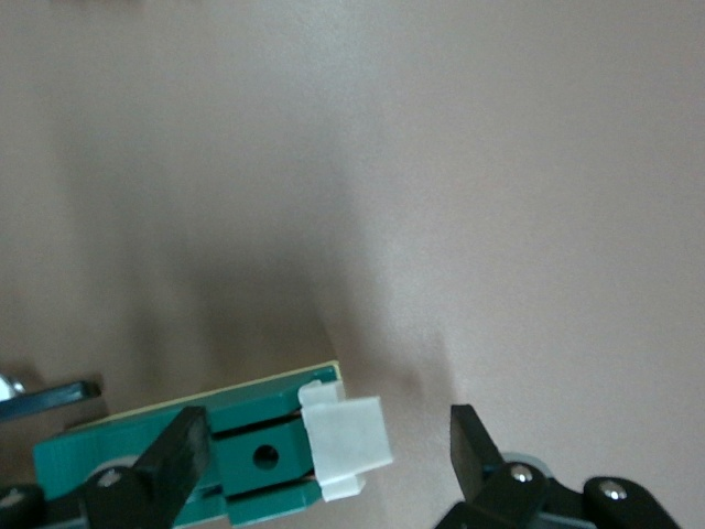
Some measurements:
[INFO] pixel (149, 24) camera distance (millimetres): 208
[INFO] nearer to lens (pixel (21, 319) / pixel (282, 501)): pixel (282, 501)
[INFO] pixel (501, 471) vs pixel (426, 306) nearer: pixel (501, 471)
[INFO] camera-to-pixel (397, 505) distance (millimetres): 190
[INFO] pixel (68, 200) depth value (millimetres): 197
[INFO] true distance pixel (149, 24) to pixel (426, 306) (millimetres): 194
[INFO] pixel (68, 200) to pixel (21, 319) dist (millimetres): 58
